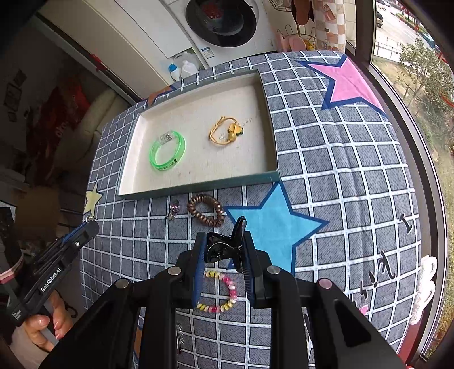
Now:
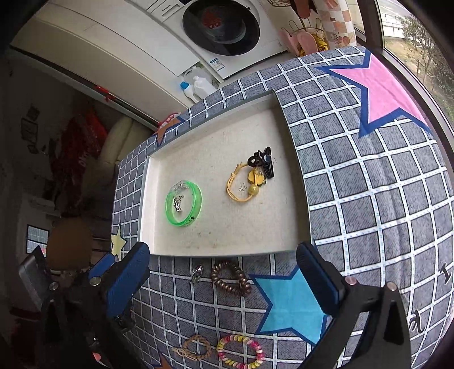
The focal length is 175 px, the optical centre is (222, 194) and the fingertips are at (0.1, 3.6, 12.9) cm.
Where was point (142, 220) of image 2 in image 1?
[124, 169]
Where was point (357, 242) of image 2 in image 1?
[317, 181]
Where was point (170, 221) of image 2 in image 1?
[153, 165]
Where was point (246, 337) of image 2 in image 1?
[218, 273]
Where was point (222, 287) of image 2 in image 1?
[197, 217]
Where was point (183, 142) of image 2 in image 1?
[173, 104]
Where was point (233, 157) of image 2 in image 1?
[217, 115]
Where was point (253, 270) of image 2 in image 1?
[227, 202]
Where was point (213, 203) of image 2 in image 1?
[195, 148]
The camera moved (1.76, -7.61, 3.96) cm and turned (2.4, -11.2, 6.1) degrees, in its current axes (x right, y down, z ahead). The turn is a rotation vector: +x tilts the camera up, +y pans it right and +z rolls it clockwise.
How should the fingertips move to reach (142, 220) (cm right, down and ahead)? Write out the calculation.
In image 1: (124, 169)
Lens distortion: too large to triangulate
Depth by eye ≈ 31.6 cm
Right of the camera ≈ -15.6 cm
Down from the camera ≈ 5.2 cm
Offset = (right, down, depth) - fingertips = (-15.6, 5.2, 31.6) - (0.1, 3.6, 12.9) = (-15.7, 1.6, 18.7) cm
Between the fingers? no
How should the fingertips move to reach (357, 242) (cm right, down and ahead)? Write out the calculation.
In image 1: (317, 181)
Lens distortion: too large to triangulate
Depth by eye ≈ 13.8 cm
Right of the camera ≈ 14.3 cm
Down from the camera ≈ 5.1 cm
Offset = (right, down, depth) - fingertips = (14.3, 5.1, 13.8) - (0.1, 3.6, 12.9) = (14.2, 1.5, 0.9) cm
Between the fingers? no
